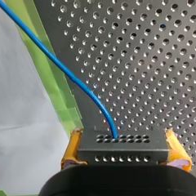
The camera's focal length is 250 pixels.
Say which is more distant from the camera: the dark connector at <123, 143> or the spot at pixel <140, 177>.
The dark connector at <123, 143>, by depth.
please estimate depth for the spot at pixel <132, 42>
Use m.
Roughly 0.344 metres from the viewpoint.
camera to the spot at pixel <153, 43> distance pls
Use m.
The camera is 0.344 metres from the spot at pixel <153, 43>.
